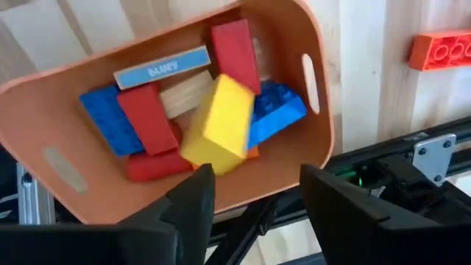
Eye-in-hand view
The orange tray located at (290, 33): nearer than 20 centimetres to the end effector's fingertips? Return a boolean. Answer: True
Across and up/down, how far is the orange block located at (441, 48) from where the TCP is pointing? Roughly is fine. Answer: 18 centimetres to the right and 5 centimetres up.
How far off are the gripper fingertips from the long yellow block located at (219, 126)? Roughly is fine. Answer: 6 centimetres.
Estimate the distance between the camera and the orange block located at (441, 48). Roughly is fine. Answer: 23 centimetres.
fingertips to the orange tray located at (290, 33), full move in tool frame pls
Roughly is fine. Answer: 3 centimetres to the right, 6 centimetres up and 9 centimetres forward.
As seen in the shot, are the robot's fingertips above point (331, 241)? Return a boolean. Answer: True.
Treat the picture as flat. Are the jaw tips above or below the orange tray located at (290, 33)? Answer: Below.
